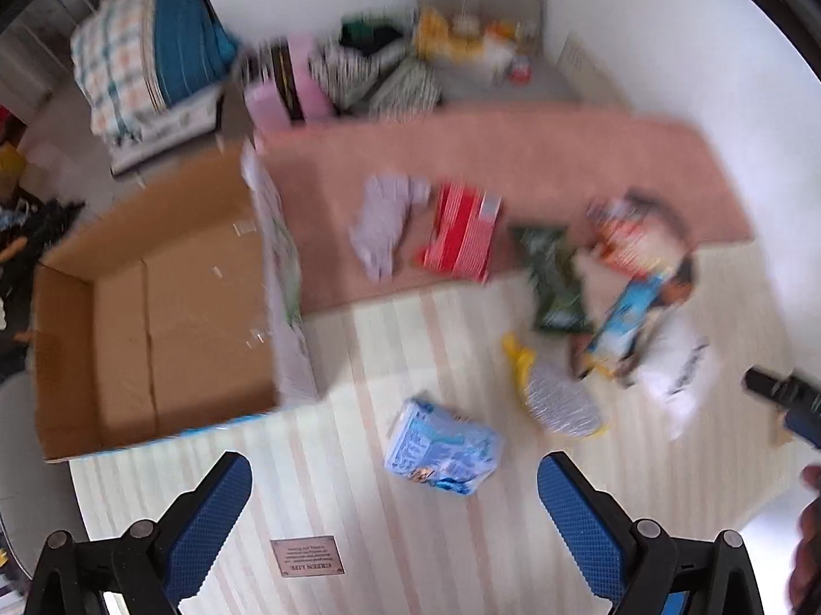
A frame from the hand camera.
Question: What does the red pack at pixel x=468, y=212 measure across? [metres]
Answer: 0.053 metres

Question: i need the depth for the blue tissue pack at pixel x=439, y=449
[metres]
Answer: 0.253 metres

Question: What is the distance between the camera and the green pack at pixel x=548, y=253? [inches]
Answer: 11.4 inches

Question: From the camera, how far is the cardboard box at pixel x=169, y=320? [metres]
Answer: 0.301 metres

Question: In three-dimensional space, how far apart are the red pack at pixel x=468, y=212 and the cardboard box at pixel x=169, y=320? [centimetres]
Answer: 31.1 centimetres

